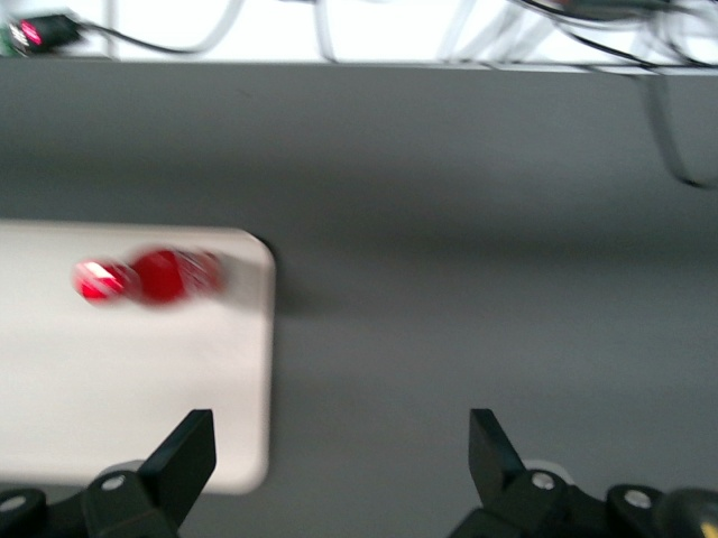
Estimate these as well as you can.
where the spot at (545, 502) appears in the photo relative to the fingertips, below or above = below
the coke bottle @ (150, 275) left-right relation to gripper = left
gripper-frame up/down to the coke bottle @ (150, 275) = up 27 millimetres
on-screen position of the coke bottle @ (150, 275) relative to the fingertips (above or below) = above
